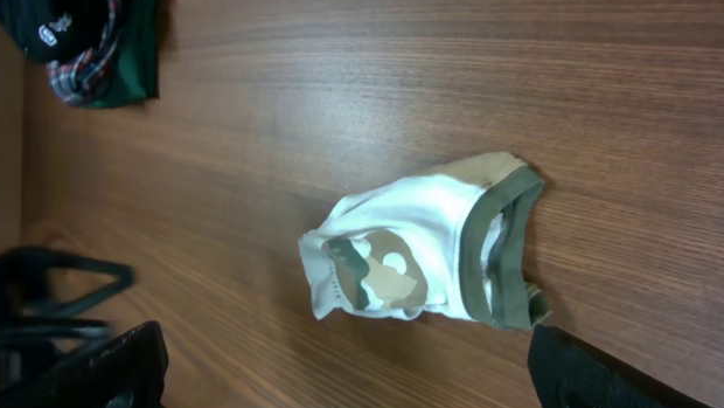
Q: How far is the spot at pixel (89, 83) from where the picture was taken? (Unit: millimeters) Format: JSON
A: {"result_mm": 470}
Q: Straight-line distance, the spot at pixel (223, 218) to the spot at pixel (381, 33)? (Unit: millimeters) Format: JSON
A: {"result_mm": 269}
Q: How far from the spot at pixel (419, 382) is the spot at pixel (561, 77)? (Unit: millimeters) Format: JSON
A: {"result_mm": 266}
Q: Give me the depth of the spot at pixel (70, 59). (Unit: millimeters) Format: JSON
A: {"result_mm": 466}
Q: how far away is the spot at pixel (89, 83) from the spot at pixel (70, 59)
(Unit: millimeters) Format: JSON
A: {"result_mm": 37}
